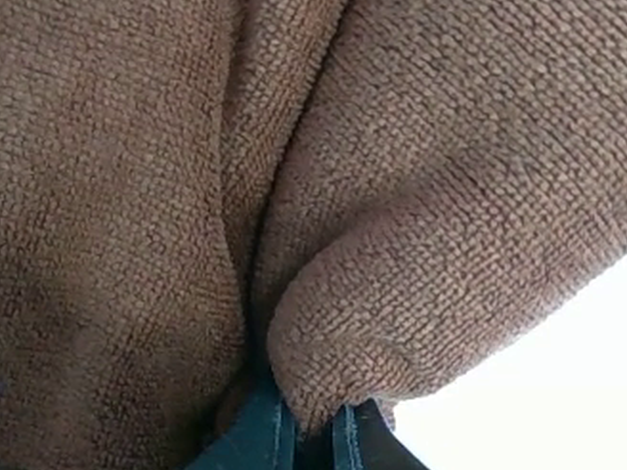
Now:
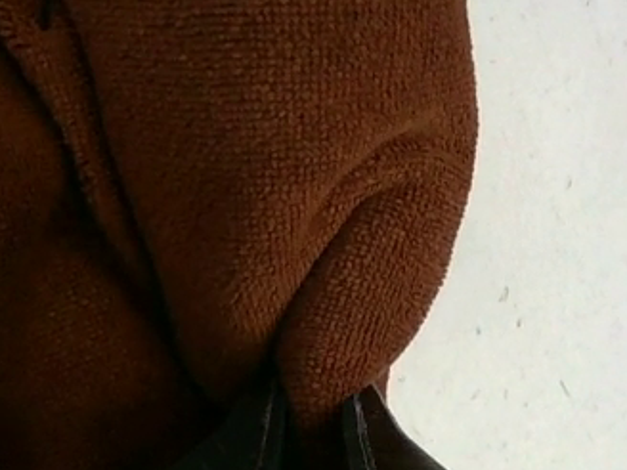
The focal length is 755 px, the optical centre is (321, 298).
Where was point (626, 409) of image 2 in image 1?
out of view
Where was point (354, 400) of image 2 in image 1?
on the gripper
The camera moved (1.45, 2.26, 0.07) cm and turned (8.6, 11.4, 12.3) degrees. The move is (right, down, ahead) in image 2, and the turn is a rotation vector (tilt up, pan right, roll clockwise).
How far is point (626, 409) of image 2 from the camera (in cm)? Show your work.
Match in image 1: out of view, so can't triangulate
Estimated depth: about 35.2 cm
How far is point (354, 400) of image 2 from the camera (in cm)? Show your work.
Match in image 1: it moves with the camera, so can't triangulate
Estimated depth: about 12.5 cm
